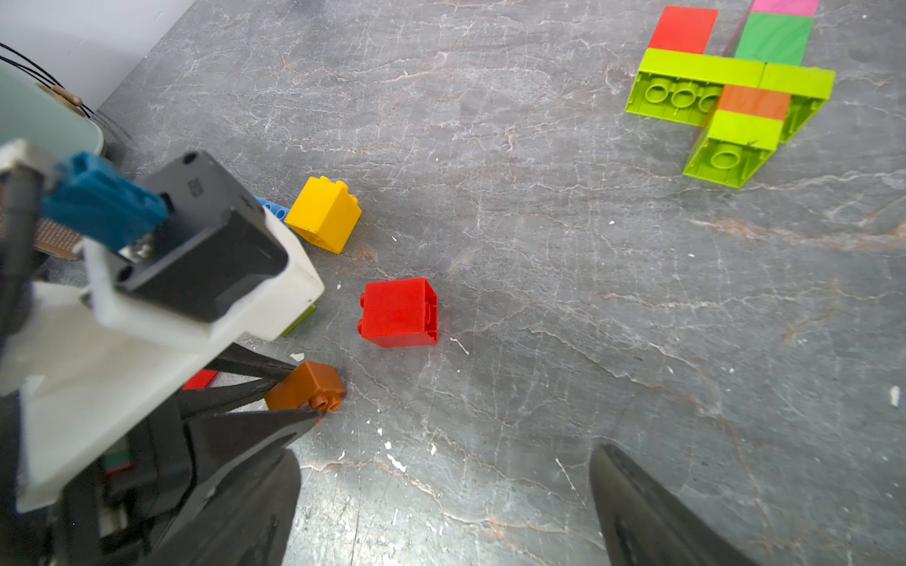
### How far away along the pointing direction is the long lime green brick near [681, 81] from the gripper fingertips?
177 mm

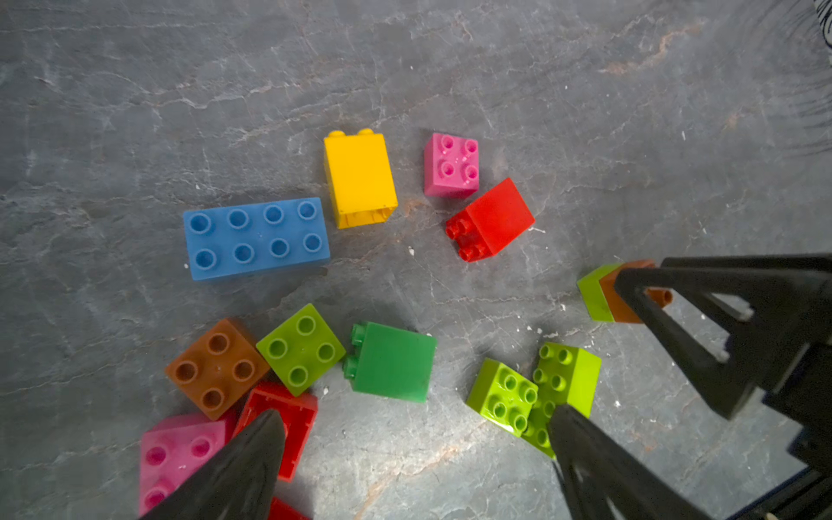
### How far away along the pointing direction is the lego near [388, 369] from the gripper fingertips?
46 mm

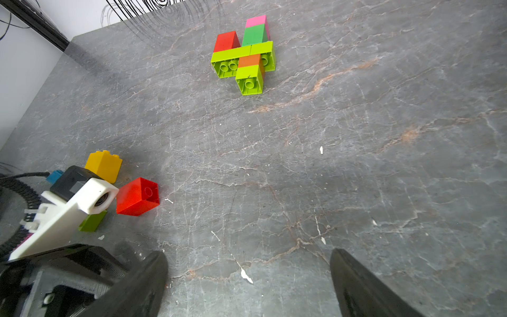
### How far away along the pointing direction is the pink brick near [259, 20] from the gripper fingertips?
271 mm

